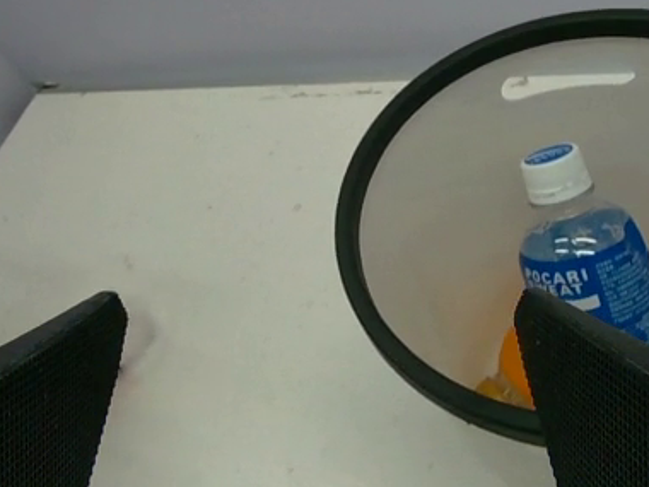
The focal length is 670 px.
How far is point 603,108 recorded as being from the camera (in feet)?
1.059

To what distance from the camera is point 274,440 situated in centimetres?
51.2

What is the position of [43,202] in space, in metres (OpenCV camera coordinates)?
(-0.324, -0.048, 0.771)

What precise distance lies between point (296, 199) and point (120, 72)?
363mm

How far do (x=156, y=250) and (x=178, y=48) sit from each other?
0.857 feet

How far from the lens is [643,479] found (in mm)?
93

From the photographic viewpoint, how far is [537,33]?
0.999 ft

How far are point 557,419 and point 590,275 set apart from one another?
0.182 meters

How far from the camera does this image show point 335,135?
665mm

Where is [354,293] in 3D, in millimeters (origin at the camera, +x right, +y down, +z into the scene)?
(12, 19, 264)

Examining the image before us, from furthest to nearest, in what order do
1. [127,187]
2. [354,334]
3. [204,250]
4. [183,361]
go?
1. [127,187]
2. [204,250]
3. [183,361]
4. [354,334]

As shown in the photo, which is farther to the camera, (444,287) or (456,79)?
(444,287)

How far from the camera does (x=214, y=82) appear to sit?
2.657 ft

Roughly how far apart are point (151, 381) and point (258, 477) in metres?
0.139

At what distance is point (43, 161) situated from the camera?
32.20 inches

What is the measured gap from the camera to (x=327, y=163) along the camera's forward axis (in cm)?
64.9

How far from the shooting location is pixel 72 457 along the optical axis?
0.397 feet

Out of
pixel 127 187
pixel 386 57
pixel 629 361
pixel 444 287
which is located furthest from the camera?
pixel 127 187

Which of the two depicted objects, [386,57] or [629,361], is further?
[386,57]

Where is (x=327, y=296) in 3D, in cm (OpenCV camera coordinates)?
(0.2, 4.4, 56.6)

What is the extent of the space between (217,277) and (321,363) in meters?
0.142

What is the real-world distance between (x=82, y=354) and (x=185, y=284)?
0.509 m
